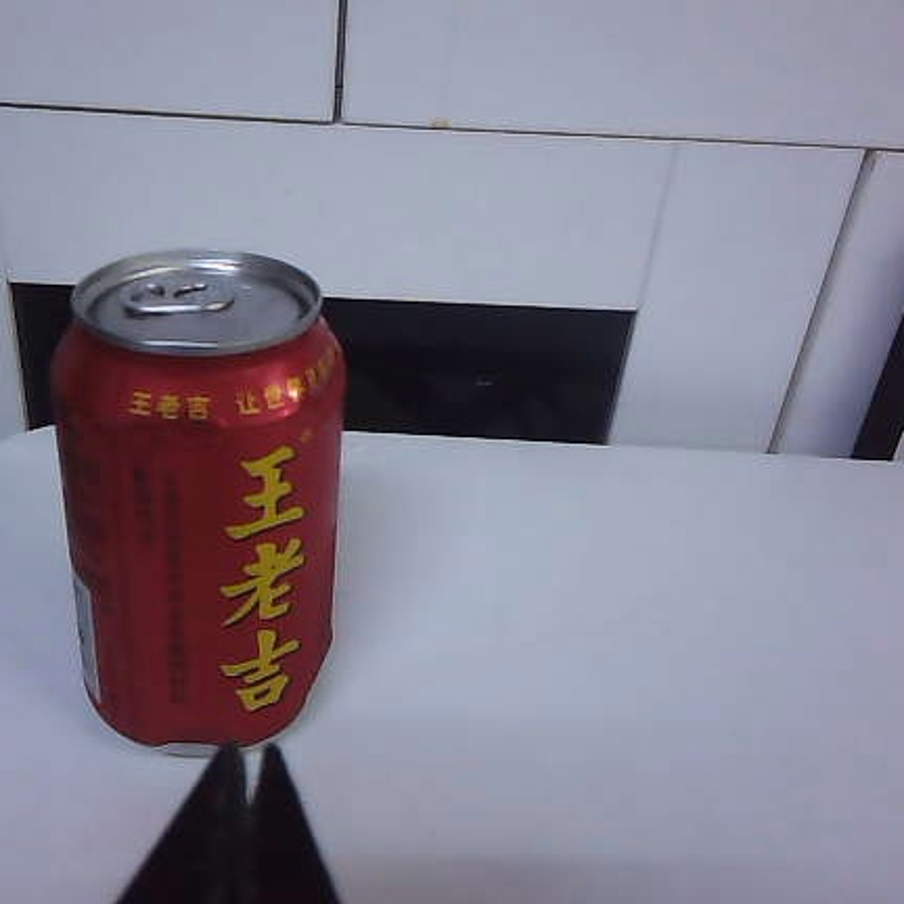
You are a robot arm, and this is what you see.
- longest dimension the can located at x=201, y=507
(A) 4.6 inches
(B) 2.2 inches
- (A)
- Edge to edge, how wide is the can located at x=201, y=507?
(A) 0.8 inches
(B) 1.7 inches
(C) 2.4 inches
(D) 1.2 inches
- (C)
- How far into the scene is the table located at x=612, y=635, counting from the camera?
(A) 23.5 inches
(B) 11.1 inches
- (B)
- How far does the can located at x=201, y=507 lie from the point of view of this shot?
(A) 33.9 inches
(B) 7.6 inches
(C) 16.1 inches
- (B)
